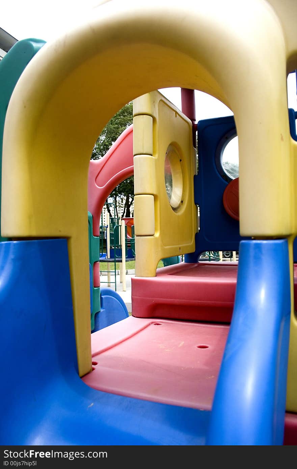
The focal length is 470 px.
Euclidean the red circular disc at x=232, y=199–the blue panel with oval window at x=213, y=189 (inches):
7
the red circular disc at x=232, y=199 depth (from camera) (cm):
278
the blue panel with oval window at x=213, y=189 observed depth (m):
2.90
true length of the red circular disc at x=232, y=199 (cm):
23
